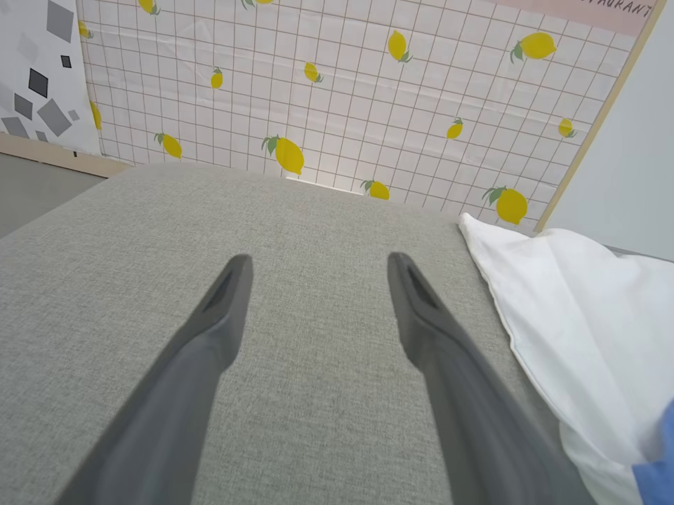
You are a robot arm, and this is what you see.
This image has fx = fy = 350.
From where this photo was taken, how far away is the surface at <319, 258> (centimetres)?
27.6 centimetres

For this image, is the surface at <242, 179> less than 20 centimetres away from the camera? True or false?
False

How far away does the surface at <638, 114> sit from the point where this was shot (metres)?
0.909 metres

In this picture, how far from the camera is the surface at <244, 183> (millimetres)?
385 millimetres

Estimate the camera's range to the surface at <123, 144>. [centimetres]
93.0 centimetres

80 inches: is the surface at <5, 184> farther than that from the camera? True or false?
False

